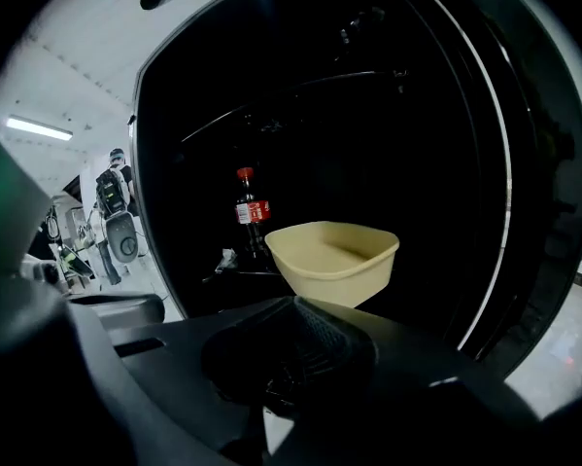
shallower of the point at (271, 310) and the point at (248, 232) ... the point at (271, 310)
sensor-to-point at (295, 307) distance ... 96 millimeters
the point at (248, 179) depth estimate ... 225 millimeters
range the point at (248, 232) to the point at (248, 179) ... 87 millimeters
